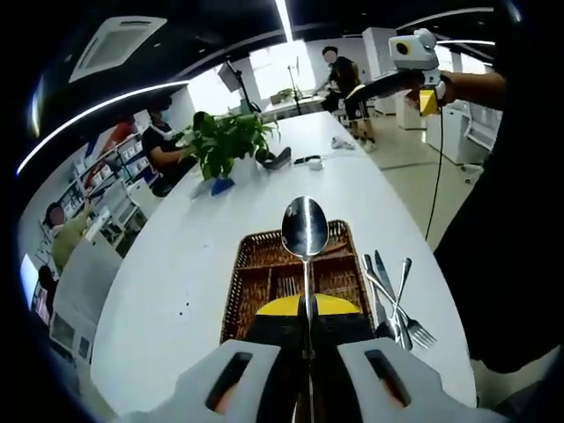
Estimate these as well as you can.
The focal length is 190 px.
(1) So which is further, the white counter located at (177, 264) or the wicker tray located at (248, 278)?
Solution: The white counter.
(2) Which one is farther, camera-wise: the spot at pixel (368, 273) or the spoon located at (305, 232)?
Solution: The spot at pixel (368, 273).
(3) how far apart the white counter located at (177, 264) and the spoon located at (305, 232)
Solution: About 53.0cm.
